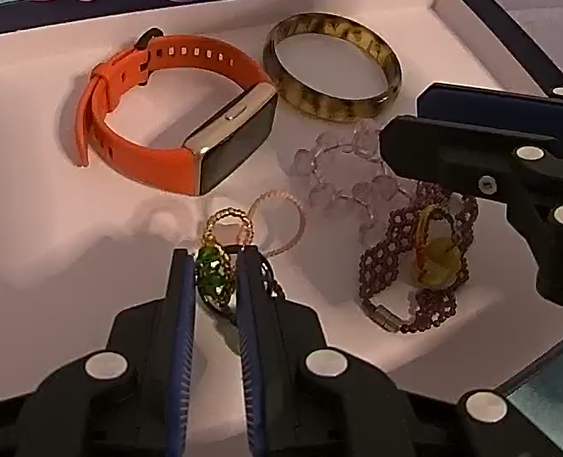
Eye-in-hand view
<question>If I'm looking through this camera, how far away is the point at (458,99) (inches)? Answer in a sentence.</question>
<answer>The distance between the lens and the point at (458,99) is 6.1 inches.</answer>
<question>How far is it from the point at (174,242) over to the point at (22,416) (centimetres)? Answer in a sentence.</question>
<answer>A string stretched from the point at (174,242) to the point at (22,416) would measure 9.8 centimetres.</answer>
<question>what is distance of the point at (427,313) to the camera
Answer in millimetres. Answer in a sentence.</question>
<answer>In camera coordinates, the point at (427,313) has a depth of 167 millimetres.</answer>
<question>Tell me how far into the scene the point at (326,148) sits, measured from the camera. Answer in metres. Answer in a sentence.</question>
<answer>Seen from the camera, the point at (326,148) lies at a depth of 0.189 metres.</answer>
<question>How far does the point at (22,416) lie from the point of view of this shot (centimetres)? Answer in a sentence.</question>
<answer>In this image, the depth of the point at (22,416) is roughly 6.8 centimetres.</answer>
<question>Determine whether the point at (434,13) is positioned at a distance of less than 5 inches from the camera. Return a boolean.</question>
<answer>False</answer>
